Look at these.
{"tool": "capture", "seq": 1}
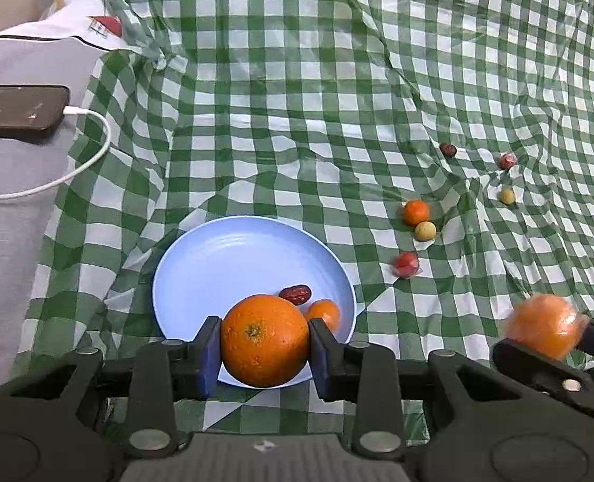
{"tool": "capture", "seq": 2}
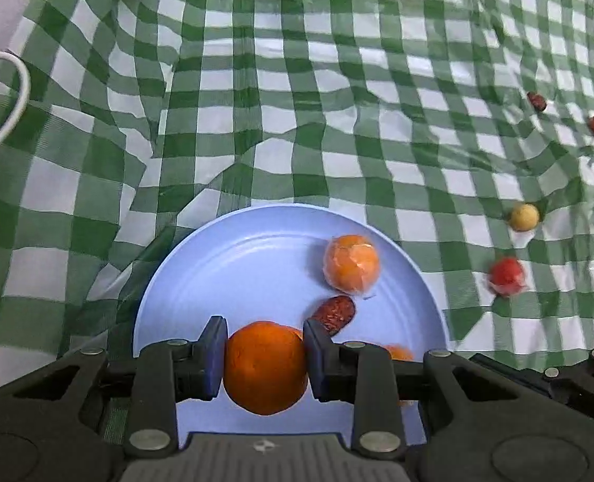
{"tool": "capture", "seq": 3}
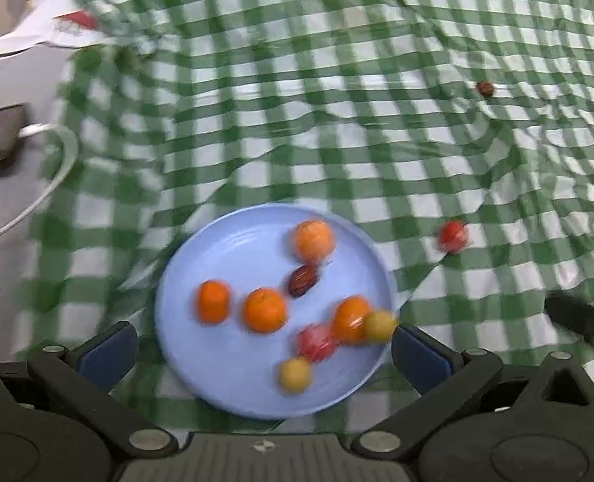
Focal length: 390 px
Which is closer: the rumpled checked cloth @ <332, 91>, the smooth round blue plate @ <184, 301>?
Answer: smooth round blue plate
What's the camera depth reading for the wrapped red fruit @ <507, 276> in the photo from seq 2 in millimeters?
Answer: 282
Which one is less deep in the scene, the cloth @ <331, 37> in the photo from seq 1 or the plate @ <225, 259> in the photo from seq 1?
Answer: plate
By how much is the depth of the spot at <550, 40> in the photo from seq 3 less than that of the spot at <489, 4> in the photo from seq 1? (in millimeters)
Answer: 85
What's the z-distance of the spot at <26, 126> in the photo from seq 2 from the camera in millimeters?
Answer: 176
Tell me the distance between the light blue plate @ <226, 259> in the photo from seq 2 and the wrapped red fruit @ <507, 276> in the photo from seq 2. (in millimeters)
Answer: 219
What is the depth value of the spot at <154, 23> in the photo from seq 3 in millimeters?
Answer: 499
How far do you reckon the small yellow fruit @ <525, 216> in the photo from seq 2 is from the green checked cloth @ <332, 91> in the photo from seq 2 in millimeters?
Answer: 227
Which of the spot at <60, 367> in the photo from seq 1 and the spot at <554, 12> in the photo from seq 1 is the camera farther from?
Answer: spot at <554, 12> in the photo from seq 1
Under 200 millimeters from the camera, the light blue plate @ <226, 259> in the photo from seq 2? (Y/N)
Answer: N
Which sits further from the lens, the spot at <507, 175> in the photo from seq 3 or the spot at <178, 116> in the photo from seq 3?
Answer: spot at <178, 116> in the photo from seq 3
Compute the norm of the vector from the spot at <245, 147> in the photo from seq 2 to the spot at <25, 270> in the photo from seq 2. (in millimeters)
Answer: 212
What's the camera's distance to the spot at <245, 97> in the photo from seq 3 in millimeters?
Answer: 512
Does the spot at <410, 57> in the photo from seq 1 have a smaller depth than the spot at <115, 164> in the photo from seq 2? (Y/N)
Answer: N
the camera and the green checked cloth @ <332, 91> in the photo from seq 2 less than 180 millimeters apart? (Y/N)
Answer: N
